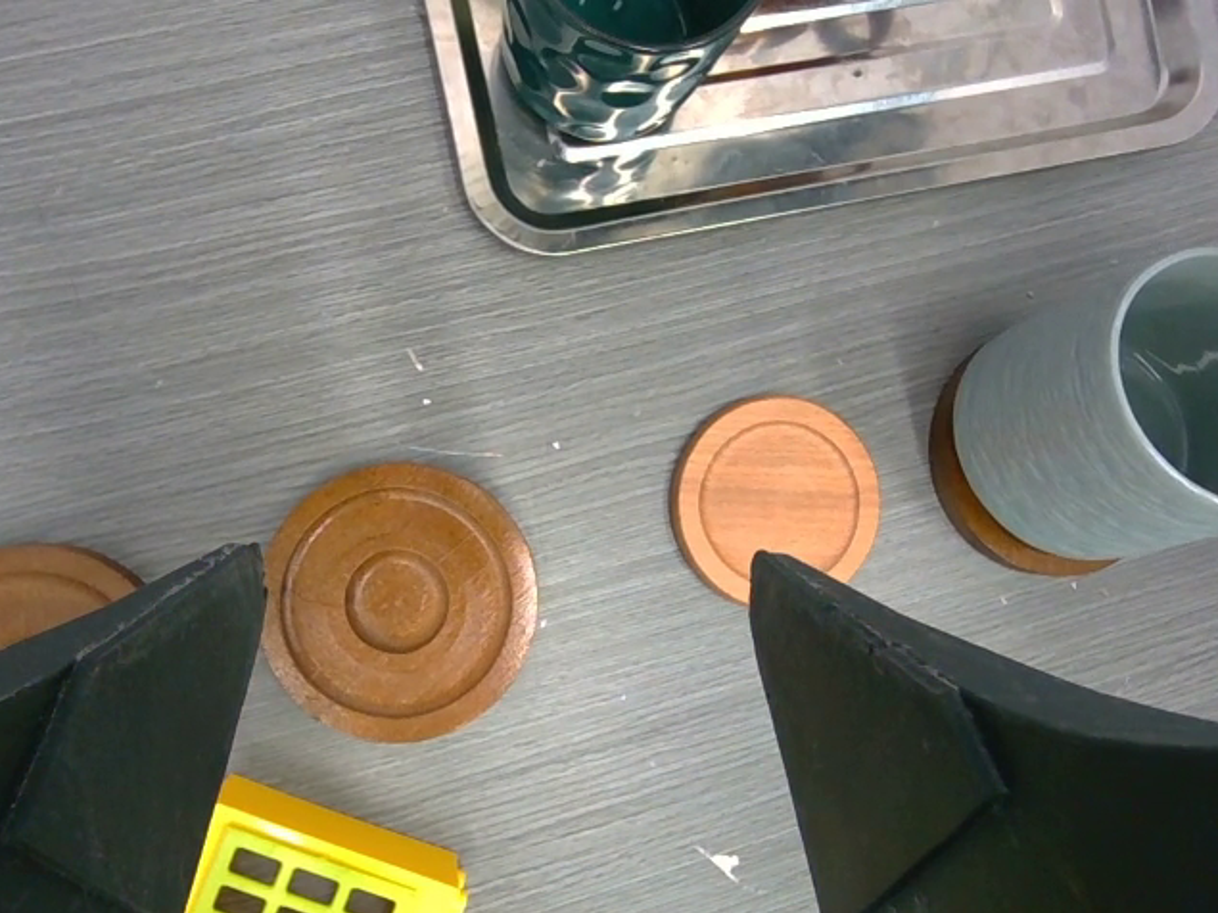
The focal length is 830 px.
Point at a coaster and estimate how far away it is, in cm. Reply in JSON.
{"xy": [396, 561], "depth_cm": 32.7}
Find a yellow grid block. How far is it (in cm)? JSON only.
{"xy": [300, 864], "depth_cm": 29.4}
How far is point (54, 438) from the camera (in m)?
0.32
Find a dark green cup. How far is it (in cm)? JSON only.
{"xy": [605, 58], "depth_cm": 27.5}
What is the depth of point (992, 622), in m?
0.36
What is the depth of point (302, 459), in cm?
33.1
